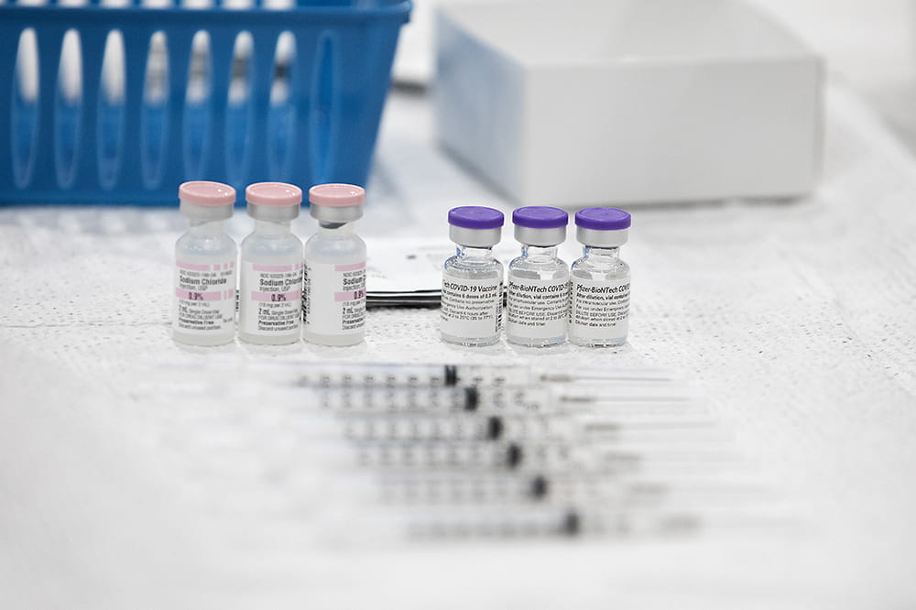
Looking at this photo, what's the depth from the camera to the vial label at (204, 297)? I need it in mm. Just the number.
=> 517
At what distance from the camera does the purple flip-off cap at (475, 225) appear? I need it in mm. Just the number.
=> 523
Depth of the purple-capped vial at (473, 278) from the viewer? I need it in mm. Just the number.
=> 527
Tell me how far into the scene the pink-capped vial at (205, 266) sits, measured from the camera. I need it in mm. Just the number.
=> 512
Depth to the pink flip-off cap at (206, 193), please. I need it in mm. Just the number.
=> 513
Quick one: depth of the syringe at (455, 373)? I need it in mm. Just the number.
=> 503
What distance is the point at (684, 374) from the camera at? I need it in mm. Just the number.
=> 525
